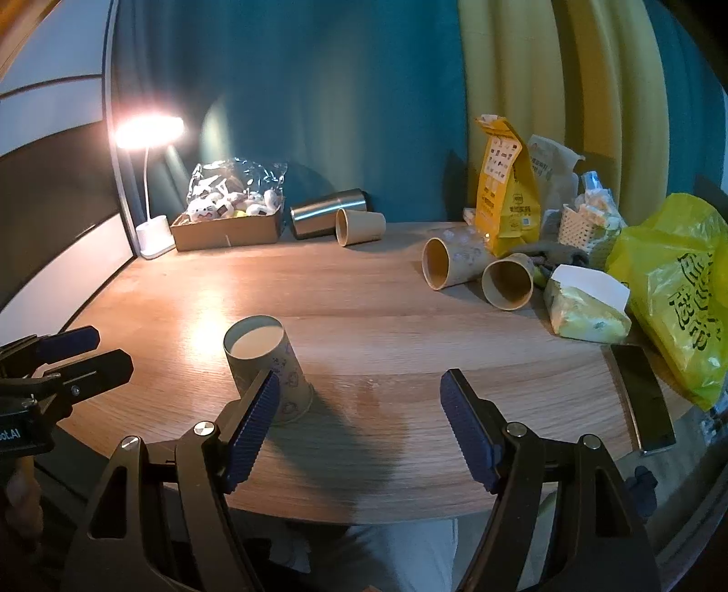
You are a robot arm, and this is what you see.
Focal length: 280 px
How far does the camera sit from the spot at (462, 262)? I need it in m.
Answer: 0.372
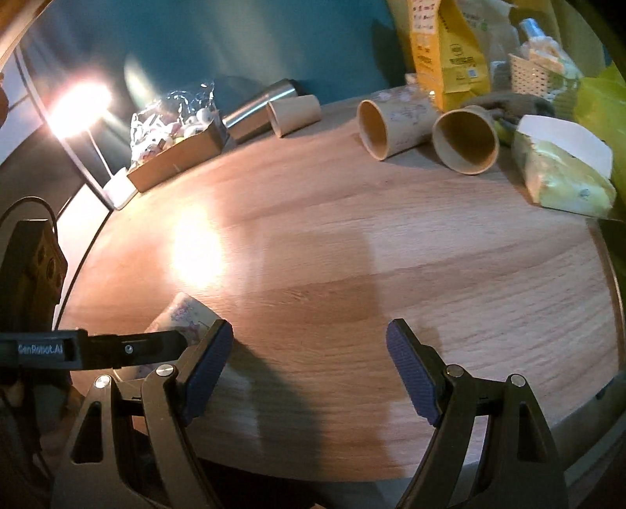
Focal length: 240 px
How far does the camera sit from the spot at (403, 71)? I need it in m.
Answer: 0.402
